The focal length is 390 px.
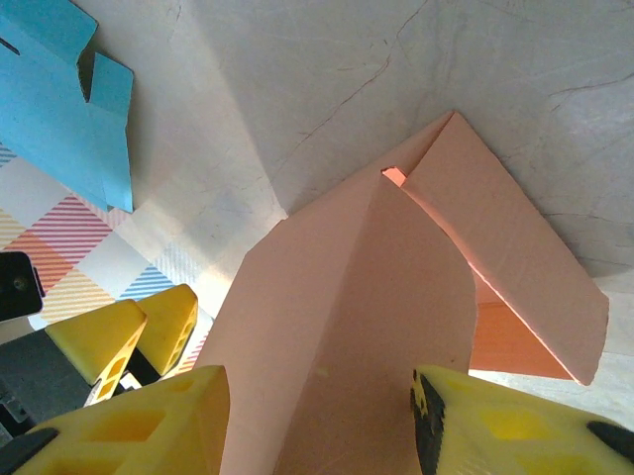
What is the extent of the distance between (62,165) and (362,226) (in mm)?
376

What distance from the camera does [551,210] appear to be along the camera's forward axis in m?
0.146

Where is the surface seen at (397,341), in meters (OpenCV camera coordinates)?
(0.024, 0.029, 0.109)

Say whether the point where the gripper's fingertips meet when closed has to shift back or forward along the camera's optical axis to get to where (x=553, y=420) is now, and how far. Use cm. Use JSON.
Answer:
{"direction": "back", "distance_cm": 2.8}

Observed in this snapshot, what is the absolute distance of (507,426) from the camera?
72mm

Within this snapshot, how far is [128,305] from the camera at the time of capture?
19.4 centimetres

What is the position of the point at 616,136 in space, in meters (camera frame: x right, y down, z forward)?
(0.090, -0.031, 0.115)

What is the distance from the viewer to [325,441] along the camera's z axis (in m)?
0.093

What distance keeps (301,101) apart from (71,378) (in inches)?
6.37

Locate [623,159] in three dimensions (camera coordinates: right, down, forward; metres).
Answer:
(0.095, -0.024, 0.118)

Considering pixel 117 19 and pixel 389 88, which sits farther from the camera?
pixel 117 19

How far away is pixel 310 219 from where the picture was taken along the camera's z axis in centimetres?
17.6

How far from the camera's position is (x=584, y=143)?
12.1 centimetres

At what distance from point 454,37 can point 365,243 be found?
70mm

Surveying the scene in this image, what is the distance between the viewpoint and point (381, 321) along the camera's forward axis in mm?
108

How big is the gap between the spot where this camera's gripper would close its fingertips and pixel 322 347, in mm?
10

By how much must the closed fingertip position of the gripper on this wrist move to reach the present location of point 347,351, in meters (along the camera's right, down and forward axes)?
(0.008, -0.006, 0.009)

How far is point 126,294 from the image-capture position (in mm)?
678

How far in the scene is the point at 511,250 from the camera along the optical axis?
132 mm

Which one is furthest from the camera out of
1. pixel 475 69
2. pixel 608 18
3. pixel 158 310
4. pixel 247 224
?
pixel 247 224

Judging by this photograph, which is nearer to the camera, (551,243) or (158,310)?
(551,243)

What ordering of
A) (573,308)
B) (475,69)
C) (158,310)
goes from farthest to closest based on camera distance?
(158,310), (573,308), (475,69)

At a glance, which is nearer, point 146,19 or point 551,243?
point 551,243

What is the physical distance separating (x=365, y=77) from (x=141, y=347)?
223mm

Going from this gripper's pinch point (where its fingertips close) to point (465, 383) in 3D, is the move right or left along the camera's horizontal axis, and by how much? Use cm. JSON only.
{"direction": "right", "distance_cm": 3.0}

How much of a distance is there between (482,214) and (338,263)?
52mm

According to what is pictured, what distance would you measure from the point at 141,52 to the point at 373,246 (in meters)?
0.183
